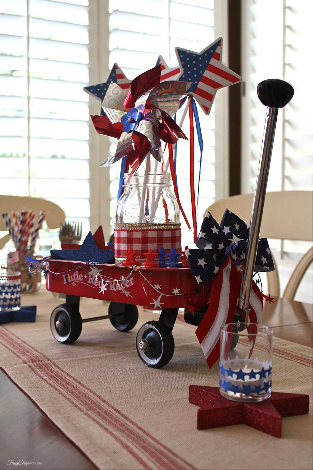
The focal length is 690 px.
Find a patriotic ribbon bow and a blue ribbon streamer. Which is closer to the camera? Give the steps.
Patriotic ribbon bow: at (224, 275), depth ≈ 93.6 cm
Blue ribbon streamer: at (199, 139), depth ≈ 117.5 cm
Comparison: 93.6 < 117.5
Answer: patriotic ribbon bow
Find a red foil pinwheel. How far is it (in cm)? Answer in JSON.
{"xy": [142, 117], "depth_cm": 103.6}
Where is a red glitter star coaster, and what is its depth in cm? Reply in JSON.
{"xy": [245, 411], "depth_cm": 77.7}
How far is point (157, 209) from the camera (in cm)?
105.9
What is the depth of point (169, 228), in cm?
102.9
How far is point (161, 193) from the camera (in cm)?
105.4
